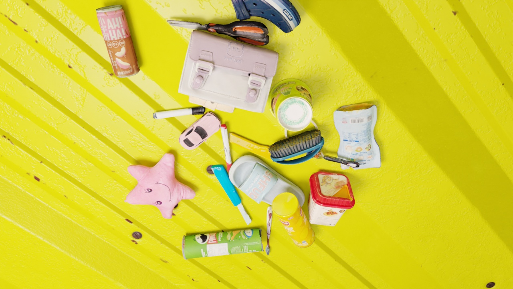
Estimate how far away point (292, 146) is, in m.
0.911
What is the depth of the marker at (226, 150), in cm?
96.5
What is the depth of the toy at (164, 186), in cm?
99.3
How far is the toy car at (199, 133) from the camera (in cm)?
93.6
